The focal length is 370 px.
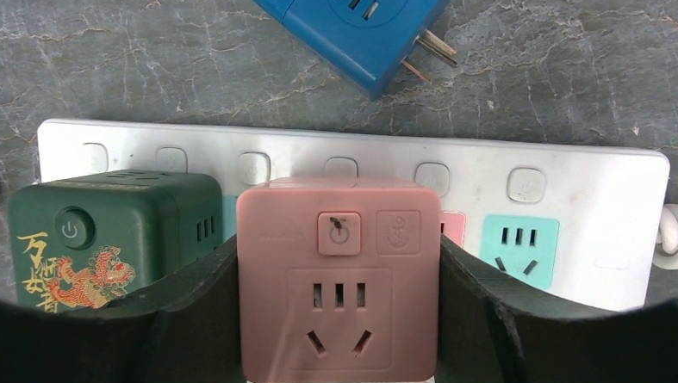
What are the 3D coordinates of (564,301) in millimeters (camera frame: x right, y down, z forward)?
(46, 22, 74)

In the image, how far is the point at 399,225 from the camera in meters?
0.11

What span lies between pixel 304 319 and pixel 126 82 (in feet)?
0.58

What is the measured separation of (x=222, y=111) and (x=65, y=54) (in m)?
0.10

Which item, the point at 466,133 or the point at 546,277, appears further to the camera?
the point at 466,133

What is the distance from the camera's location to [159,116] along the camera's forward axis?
0.21 meters

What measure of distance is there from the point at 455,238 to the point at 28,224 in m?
0.17

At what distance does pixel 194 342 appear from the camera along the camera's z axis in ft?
0.26

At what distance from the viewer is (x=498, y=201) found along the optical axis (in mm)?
167

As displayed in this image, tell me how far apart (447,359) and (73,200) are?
5.21 inches

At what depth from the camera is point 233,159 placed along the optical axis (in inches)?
7.05

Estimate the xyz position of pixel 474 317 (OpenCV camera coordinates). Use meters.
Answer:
(0.031, 0.029, 0.085)

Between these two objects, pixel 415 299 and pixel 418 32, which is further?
pixel 418 32

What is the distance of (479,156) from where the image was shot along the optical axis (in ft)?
0.54

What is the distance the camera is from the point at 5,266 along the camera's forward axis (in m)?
0.24

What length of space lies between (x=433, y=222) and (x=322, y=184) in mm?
38

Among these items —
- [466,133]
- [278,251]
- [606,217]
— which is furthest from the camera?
[466,133]

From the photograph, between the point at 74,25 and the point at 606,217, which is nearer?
the point at 606,217

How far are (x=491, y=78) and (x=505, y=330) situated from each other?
0.15m

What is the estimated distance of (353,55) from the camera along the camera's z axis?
13.7cm

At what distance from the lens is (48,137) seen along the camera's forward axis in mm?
188

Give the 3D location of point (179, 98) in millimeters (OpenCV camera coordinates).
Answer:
(-89, -52, 208)

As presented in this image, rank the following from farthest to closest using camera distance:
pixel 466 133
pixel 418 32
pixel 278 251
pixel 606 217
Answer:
pixel 466 133 → pixel 606 217 → pixel 418 32 → pixel 278 251
